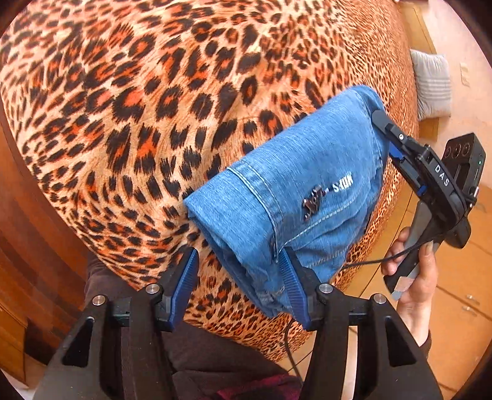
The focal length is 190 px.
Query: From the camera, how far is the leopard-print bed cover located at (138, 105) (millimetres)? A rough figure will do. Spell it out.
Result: Eighty millimetres.
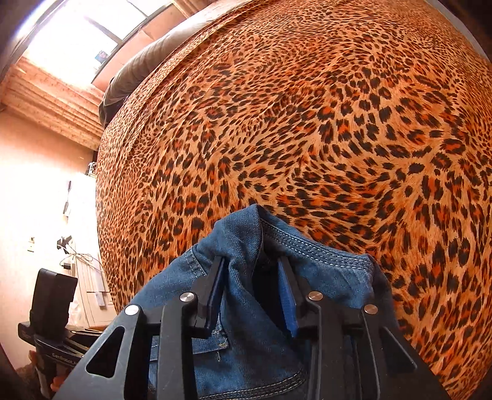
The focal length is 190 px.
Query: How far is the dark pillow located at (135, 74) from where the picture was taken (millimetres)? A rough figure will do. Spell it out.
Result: Four hundred fifty-three millimetres.
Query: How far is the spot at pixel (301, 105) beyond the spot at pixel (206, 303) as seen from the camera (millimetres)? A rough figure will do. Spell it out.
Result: Eighty-seven millimetres.
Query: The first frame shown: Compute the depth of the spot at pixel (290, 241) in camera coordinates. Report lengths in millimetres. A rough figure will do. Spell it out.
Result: One hundred twenty-two millimetres.
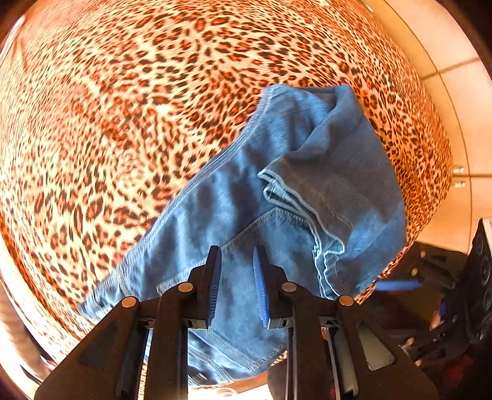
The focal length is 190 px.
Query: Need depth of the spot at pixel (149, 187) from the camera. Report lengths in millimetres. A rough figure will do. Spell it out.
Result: One hundred sixty-three millimetres.
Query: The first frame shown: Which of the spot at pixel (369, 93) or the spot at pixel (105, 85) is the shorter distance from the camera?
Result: The spot at pixel (105, 85).
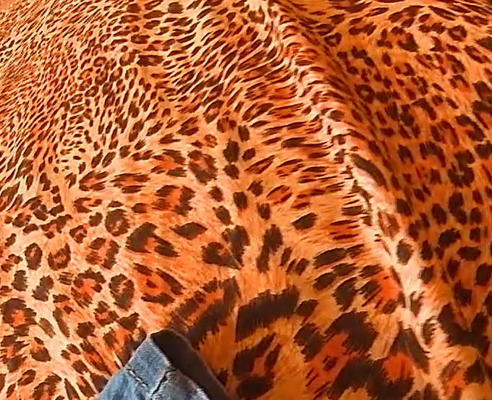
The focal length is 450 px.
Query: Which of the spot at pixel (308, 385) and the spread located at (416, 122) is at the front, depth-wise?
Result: The spot at pixel (308, 385).
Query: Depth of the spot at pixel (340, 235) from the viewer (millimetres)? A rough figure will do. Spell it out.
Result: One hundred sixty-six millimetres.
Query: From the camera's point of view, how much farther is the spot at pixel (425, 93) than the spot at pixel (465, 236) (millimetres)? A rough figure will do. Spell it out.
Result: Forty millimetres.
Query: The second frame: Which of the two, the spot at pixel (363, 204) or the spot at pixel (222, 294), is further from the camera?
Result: The spot at pixel (363, 204).
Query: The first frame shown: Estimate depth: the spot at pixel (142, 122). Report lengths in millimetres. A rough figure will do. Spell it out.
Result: Eighty-five millimetres.
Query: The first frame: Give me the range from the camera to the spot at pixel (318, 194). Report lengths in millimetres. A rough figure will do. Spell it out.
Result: One hundred twenty-three millimetres.
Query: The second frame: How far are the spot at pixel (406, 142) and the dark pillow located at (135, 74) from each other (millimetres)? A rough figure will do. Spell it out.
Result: Seven hundred seventy-seven millimetres.
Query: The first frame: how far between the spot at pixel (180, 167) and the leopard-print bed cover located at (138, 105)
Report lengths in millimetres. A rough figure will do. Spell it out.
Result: Forty-three millimetres.
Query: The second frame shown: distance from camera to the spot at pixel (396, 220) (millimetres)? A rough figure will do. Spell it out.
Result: One hundred three millimetres.
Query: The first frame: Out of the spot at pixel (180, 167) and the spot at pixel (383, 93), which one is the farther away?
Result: The spot at pixel (383, 93).
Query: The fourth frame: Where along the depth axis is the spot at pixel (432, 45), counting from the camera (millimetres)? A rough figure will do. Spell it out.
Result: Two hundred four millimetres.
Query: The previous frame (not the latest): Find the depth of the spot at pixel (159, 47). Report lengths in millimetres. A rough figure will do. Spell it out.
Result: One hundred forty-nine millimetres.
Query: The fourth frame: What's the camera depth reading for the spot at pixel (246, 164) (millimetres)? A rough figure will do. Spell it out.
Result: Two hundred two millimetres.
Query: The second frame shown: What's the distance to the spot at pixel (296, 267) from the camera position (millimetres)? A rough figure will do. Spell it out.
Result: One hundred ten millimetres.
